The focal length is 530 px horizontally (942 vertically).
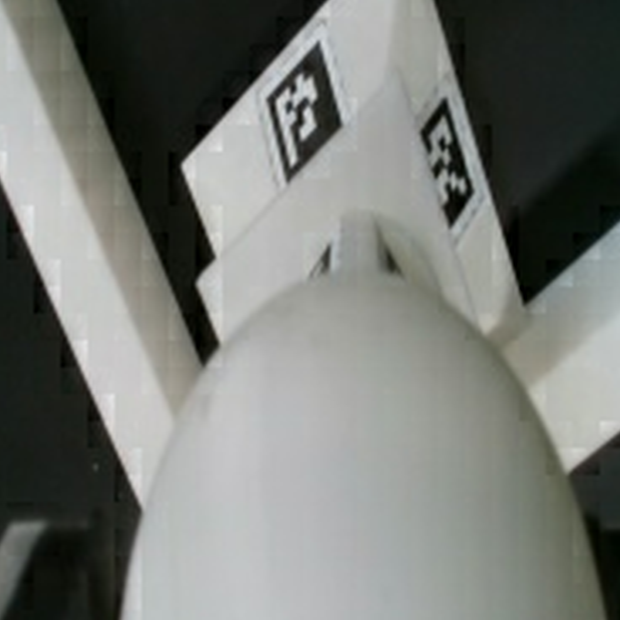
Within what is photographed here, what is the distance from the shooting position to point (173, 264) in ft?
0.643

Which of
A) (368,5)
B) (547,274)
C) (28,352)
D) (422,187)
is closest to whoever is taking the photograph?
(422,187)

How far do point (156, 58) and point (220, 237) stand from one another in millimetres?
41

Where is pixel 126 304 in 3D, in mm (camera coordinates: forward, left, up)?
(175, 60, 1)

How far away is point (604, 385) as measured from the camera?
0.530ft

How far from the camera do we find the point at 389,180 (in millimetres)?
121

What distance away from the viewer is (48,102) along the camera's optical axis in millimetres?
167

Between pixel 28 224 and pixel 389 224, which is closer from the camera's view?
pixel 389 224

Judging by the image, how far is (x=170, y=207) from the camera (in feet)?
0.630

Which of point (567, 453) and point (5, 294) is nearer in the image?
point (567, 453)

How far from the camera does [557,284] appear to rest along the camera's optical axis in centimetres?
18.5

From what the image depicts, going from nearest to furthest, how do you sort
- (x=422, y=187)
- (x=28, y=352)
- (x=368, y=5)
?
(x=422, y=187) → (x=368, y=5) → (x=28, y=352)

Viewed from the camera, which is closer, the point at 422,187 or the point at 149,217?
the point at 422,187

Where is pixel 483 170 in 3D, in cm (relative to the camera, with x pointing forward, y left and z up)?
(18.2, -6.0, 2.7)

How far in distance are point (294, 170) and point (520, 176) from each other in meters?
0.079

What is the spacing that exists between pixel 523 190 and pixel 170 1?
12.6 cm

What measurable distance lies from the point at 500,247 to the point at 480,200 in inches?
0.46

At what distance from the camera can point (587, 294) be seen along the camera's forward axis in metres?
0.172

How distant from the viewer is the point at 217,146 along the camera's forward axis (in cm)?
17.7

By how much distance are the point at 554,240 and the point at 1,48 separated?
0.181 m

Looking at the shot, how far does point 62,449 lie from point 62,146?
0.080 m

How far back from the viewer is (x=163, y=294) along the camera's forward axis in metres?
0.193

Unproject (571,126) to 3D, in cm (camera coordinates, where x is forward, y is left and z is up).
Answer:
(17.8, -8.7, 3.5)
